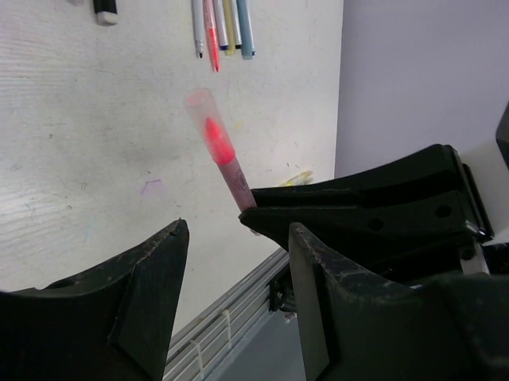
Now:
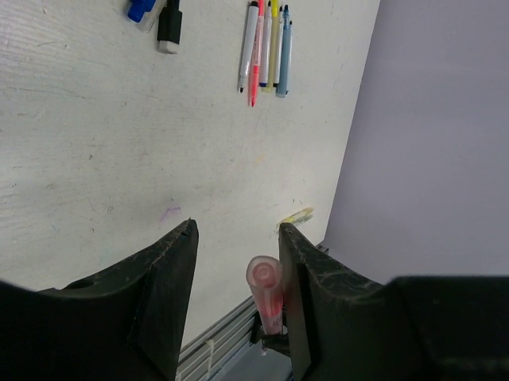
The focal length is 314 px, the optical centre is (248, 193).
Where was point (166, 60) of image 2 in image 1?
[110, 33]
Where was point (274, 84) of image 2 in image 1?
[237, 46]
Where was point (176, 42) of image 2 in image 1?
[114, 11]
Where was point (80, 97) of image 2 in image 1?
[25, 77]
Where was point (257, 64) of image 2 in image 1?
[212, 27]
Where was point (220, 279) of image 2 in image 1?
[222, 249]
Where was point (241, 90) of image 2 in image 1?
[200, 55]
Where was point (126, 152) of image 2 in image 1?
[87, 128]
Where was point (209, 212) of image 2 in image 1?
[193, 182]
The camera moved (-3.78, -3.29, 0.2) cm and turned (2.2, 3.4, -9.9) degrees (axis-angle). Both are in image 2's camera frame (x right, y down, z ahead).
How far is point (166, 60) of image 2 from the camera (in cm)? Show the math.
Same point in image 1: (110, 33)
Lens distortion: small
Without the rotation = (110, 33) rotated by (-2.2, -3.4, 9.9) degrees = (119, 21)
Parallax in x = 119 − 166 = -47 px
Pixels from centre = 119 − 248 = -129 px
Depth = (focal length × move right − pixels from centre × move ahead) / parallax = (314 × (-3.78) − (-129) × 0.2) / (-47) = (-1186.92 − (-25.8)) / (-47) = -1161.12 / (-47) = 24.7 cm
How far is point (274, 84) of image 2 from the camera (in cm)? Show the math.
Same point in image 1: (237, 46)
Lens distortion: small
Without the rotation = (237, 46) rotated by (-2.2, -3.4, 9.9) degrees = (243, 59)
Parallax in x = 243 − 274 = -31 px
Pixels from centre = 243 − 248 = -5 px
Depth = (focal length × move right − pixels from centre × move ahead) / parallax = (314 × (-3.78) − (-5) × 0.2) / (-31) = (-1186.92 − (-1)) / (-31) = -1185.92 / (-31) = 38.3 cm
